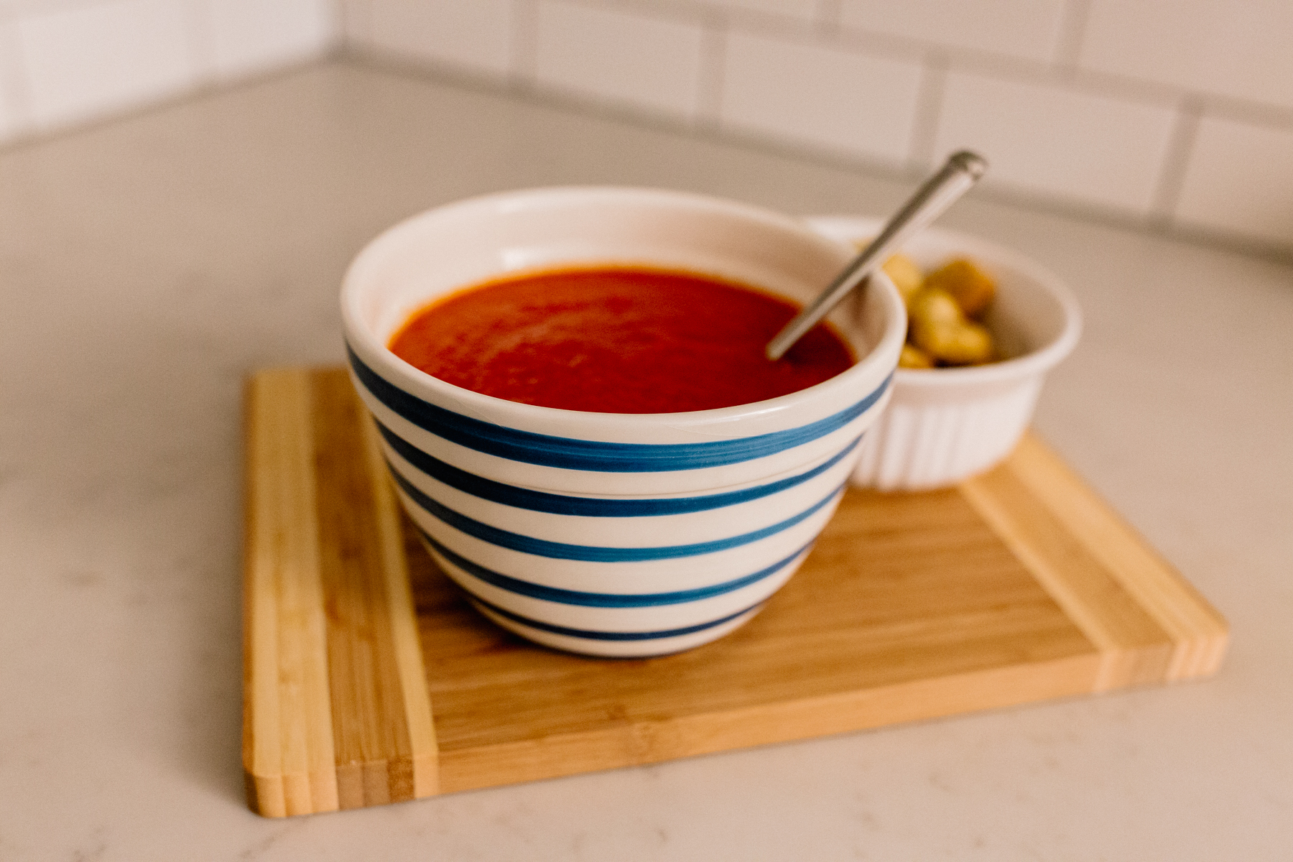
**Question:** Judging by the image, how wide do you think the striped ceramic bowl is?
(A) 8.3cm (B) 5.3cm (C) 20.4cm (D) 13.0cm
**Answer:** D

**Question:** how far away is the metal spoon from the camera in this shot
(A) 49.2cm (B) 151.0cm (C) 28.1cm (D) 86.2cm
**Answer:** A

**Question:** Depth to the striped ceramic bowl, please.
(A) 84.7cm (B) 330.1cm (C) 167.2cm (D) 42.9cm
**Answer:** D

